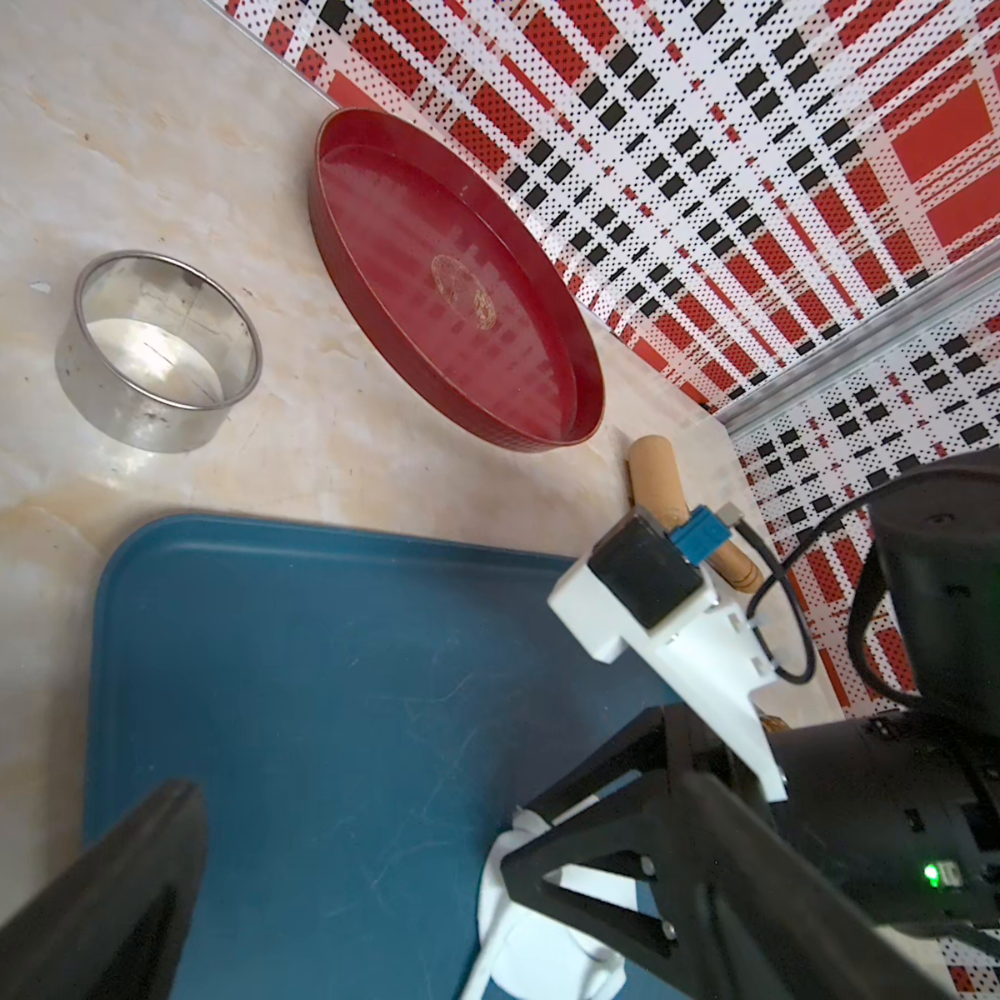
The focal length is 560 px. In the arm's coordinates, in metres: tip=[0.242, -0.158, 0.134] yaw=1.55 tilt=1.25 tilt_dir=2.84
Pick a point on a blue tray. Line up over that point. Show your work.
Blue tray: pixel (358, 678)
Spot straight below the gripper: (177, 882)
Gap right in the image: about 0.055 m
Gap up in the image: about 0.070 m
Image right, in the arm's axes = (cos(yaw), sin(yaw)) = (cos(1.55), sin(1.55)) = (0.021, 1.000)
Image up, in the arm's axes = (-sin(yaw), cos(yaw)) = (-1.000, 0.021)
Move = gap right * image right + gap up * image up = 0.055 * (0.021, 1.000) + 0.070 * (-1.000, 0.021) = (-0.069, 0.056) m
New position = tip + move = (0.242, -0.158) + (-0.069, 0.056) = (0.173, -0.102) m
Length of the move = sqrt((-0.069)^2 + 0.056^2) = 0.089 m
Lined up to begin with (within 0.02 m)? 0.089 >= 0.02, so no
